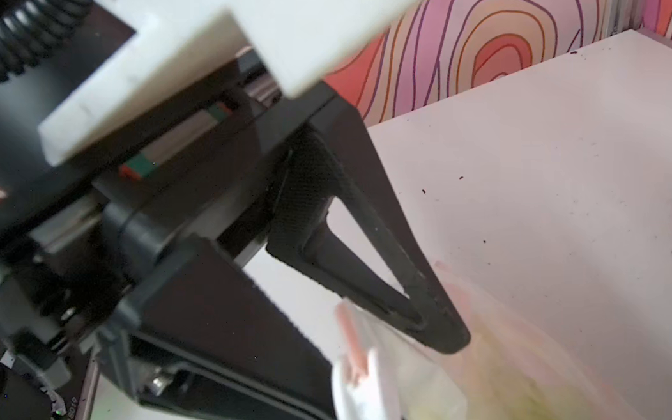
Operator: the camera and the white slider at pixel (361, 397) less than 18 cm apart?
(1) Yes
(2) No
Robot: (1)
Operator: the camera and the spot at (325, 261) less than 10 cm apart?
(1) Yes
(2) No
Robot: (2)
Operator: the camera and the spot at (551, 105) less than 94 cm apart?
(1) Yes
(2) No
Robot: (1)
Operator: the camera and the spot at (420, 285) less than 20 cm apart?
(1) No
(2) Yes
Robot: (2)
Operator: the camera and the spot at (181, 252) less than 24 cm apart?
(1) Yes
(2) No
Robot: (1)
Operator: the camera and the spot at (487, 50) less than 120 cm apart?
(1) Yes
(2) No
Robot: (1)
